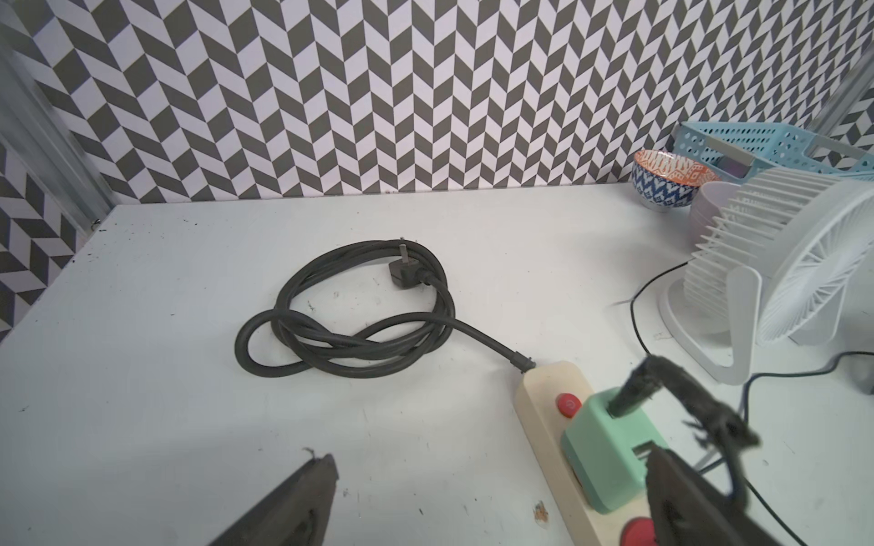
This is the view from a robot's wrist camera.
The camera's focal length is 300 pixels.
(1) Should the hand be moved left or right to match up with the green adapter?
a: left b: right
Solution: b: right
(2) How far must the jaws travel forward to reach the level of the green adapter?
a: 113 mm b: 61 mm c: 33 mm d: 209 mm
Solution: c: 33 mm
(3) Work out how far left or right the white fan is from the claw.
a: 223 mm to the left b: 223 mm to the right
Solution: b: 223 mm to the right
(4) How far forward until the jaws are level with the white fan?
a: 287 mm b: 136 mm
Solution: b: 136 mm
